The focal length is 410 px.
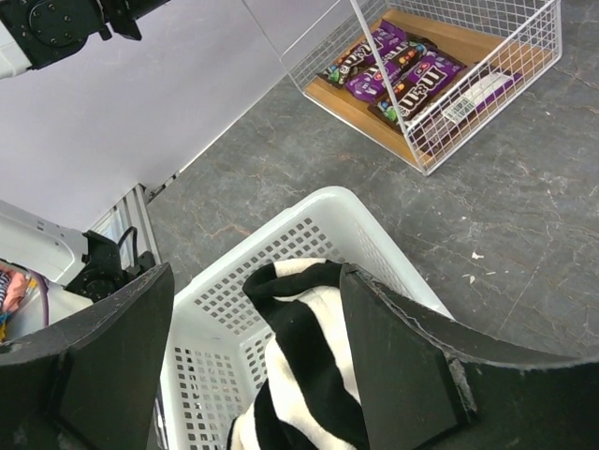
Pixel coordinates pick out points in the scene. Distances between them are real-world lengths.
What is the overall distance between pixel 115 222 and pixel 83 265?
1.078 feet

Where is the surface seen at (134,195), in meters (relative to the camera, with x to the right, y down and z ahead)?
(-0.347, -0.062, 0.818)

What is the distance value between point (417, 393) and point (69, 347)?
0.214 feet

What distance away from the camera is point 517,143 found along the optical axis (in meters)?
0.457

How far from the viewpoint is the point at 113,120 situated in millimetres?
732

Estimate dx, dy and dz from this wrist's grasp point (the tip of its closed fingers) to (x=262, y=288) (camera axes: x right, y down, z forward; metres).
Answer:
(-0.022, 0.047, 0.259)

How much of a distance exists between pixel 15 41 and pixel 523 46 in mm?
536

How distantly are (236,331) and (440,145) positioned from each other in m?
0.323

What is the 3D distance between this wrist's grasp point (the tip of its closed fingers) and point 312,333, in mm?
206

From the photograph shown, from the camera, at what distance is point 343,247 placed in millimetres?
451

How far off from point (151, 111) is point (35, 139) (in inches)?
8.42

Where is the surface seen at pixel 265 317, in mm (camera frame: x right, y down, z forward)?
(-37, 97, 425)

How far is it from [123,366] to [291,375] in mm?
276

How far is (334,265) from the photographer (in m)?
0.369

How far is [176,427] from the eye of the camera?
0.361m

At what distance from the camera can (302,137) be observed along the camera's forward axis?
641 mm

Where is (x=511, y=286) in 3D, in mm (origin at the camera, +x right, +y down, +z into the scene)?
(193, 56, 389)

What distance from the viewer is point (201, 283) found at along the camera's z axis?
0.440m

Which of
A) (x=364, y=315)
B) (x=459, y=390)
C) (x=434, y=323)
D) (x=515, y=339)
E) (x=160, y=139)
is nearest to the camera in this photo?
(x=459, y=390)

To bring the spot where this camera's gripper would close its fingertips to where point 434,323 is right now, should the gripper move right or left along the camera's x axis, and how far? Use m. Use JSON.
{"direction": "right", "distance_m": 0.045}

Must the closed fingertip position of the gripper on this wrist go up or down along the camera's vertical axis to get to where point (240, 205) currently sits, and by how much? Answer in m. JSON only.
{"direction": "up", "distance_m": 0.048}

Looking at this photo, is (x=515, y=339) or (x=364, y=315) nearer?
(x=364, y=315)

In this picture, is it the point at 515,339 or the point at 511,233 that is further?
the point at 511,233

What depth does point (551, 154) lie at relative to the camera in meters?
0.433

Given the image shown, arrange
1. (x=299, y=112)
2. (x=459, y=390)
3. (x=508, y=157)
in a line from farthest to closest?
(x=299, y=112)
(x=508, y=157)
(x=459, y=390)

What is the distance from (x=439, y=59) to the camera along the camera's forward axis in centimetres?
52.5

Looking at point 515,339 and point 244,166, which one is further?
point 244,166
